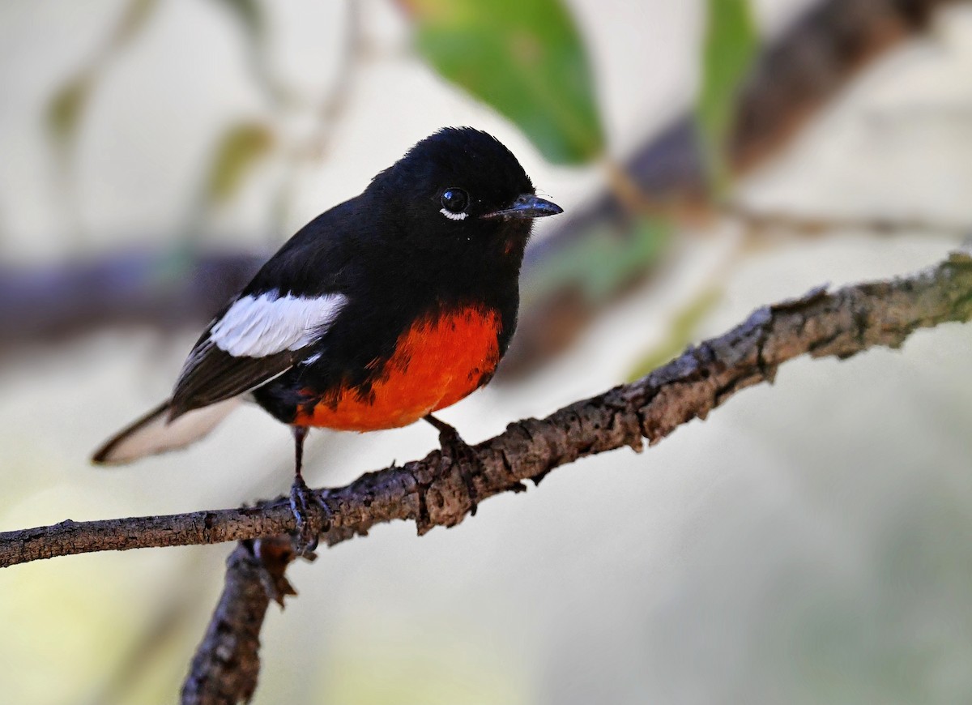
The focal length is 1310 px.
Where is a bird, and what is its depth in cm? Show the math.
Location: (368, 310)
Edge pixels: (95, 462), (530, 185)
Span in pixels = √((530 - 95)² + (462 - 185)²) = 516 px
Actual span ≈ 11.5 cm
Depth = focal length · actual span / span in pixels = 1310 · 11.5 / 516 = 29.2 cm
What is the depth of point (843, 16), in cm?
38.2
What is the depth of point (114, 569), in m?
0.424
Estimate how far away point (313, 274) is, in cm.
29.7
